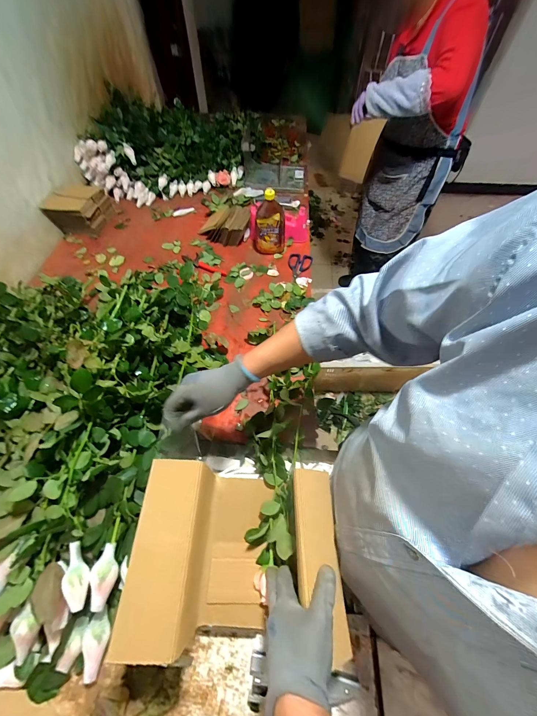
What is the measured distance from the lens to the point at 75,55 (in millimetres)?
1005

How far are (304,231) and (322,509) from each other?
2.973ft

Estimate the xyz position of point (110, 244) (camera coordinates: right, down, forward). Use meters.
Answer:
(-0.580, -0.418, 1.001)

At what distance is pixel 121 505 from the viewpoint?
1.554ft

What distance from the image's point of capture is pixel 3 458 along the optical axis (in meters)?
0.498

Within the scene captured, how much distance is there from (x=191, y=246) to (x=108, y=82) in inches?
38.53

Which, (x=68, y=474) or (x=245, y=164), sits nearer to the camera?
(x=68, y=474)

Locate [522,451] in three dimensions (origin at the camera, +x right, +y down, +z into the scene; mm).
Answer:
(147, 54, 167)

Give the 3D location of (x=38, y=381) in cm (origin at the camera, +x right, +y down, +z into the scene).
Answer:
(-47.0, 4.6, 57.3)

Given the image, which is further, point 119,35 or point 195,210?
point 119,35

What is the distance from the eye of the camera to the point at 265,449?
56.1 cm

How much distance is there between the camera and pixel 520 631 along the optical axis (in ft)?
0.511

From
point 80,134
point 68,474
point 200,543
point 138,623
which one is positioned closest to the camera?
point 138,623

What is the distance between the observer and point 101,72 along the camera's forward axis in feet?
3.783

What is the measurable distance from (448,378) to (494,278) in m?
0.079

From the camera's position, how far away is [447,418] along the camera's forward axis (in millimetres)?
218

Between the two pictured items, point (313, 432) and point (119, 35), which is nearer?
point (313, 432)

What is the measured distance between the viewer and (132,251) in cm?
97.6

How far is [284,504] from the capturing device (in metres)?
0.514

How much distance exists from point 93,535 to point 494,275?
2.029ft

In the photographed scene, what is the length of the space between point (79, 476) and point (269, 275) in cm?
71.8

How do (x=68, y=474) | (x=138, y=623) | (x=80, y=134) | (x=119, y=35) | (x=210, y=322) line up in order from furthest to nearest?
(x=119, y=35) > (x=80, y=134) > (x=210, y=322) > (x=68, y=474) > (x=138, y=623)

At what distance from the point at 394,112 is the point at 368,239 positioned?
21.56 inches
